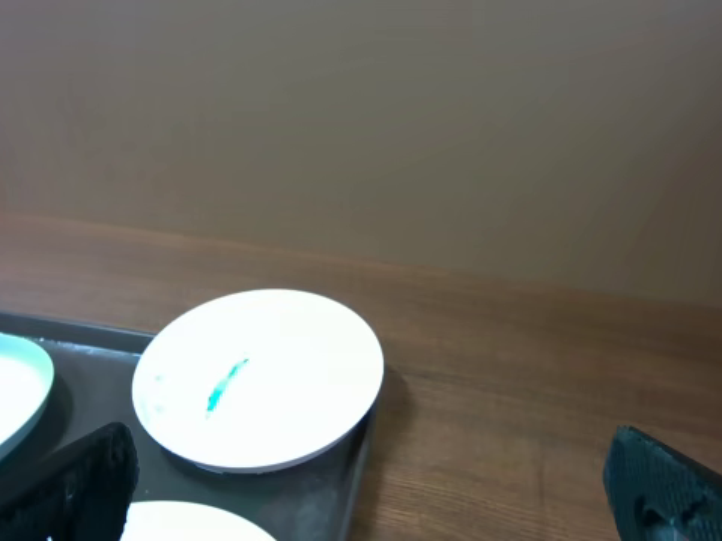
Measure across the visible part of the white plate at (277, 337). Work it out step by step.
Physical span ≈ 17.8 cm
Edge pixels: (133, 381), (381, 381)
Span in the image = 381 - 133 = 248 px
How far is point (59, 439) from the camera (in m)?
0.328
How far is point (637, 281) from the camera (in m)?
0.587
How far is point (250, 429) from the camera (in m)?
0.342
